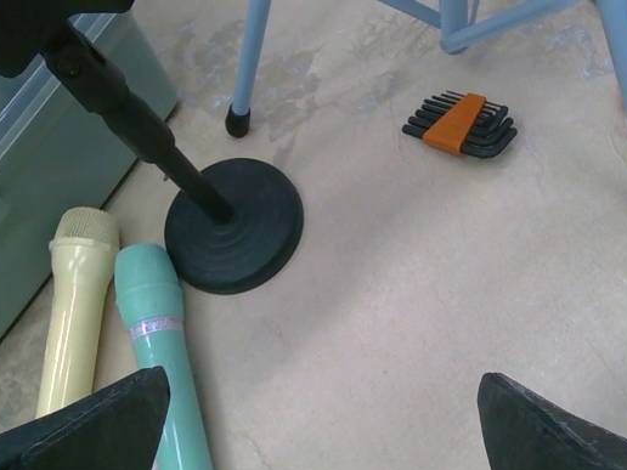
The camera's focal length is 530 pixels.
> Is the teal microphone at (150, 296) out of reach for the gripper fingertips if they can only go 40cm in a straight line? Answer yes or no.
no
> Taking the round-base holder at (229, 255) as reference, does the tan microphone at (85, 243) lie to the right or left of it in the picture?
left
